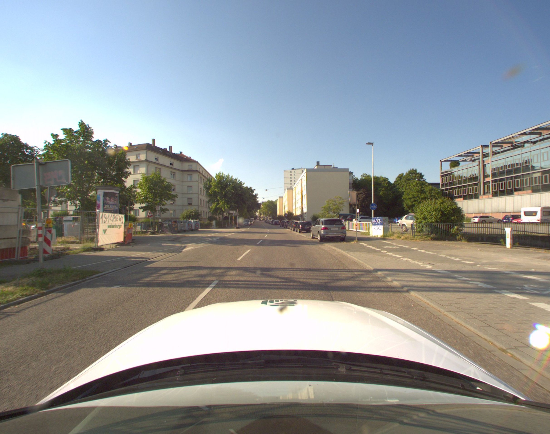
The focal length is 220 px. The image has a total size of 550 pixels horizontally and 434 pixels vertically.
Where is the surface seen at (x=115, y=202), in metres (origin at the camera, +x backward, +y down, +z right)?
(-16.91, -1.11, -12.20)

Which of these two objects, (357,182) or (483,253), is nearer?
(483,253)

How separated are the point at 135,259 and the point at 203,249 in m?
3.55

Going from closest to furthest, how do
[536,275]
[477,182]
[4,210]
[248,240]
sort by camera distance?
[536,275]
[4,210]
[248,240]
[477,182]

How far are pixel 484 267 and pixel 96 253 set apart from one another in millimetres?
15431

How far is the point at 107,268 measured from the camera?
23.7ft

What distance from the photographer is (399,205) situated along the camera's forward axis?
216 ft

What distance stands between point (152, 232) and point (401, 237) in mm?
29211

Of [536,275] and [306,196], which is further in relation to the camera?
[306,196]

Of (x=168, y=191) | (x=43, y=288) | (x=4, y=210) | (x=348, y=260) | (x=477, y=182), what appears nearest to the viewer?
(x=43, y=288)

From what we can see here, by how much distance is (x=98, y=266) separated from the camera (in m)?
7.57

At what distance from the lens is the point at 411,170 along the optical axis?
2499 inches

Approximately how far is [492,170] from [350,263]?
58.4 m

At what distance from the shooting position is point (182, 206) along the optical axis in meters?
54.9

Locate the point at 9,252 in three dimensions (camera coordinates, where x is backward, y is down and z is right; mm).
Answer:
(-9715, 1559, -11612)

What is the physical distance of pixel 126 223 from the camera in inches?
632

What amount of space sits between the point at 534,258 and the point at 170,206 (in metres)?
55.0

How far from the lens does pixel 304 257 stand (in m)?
8.96

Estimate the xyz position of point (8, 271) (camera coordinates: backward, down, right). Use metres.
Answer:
(-6.77, 1.65, -8.12)

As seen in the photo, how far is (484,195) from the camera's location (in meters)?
47.5

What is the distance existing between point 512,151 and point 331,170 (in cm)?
3605

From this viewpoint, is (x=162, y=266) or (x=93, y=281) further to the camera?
(x=162, y=266)

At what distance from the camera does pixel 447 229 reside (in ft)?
49.6
